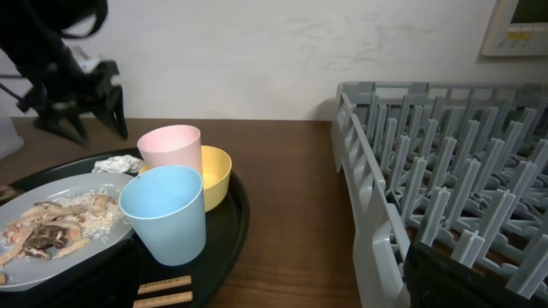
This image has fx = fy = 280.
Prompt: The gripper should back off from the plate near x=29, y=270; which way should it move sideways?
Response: right

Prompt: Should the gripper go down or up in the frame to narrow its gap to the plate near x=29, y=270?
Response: down

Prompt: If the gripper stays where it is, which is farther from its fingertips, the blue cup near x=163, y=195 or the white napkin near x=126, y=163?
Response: white napkin

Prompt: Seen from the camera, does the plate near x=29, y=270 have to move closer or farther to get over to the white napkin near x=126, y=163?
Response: farther

